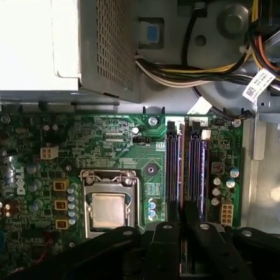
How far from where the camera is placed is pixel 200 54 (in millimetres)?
215

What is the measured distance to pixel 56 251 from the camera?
0.798 feet

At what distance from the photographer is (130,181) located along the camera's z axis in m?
0.22

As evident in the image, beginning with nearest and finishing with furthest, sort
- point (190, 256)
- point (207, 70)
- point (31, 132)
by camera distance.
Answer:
1. point (190, 256)
2. point (207, 70)
3. point (31, 132)

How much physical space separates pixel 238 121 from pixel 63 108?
0.15 meters

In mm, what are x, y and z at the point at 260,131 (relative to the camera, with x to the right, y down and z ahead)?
(108, -8, 212)

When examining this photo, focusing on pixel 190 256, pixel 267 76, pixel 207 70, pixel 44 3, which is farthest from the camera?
pixel 207 70

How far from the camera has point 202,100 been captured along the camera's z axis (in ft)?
0.69

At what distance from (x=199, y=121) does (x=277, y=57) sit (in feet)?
0.26

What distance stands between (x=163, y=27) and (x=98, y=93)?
14.6 centimetres

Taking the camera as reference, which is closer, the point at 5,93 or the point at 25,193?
the point at 5,93

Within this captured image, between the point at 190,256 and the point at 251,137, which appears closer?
the point at 190,256

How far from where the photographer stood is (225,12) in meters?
0.21

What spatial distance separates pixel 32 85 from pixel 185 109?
0.16m

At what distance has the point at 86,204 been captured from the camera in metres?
0.23

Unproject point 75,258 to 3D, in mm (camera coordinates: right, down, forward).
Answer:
(-24, 43, 91)

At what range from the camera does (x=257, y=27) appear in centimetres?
14.7

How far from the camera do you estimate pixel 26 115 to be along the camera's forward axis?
230 millimetres

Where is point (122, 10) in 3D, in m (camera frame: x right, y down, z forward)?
(-0.010, -0.073, 0.142)

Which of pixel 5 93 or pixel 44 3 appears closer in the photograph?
pixel 44 3

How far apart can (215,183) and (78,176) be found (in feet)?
0.40

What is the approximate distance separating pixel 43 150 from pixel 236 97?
0.18 meters

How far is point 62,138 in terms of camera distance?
0.746 ft
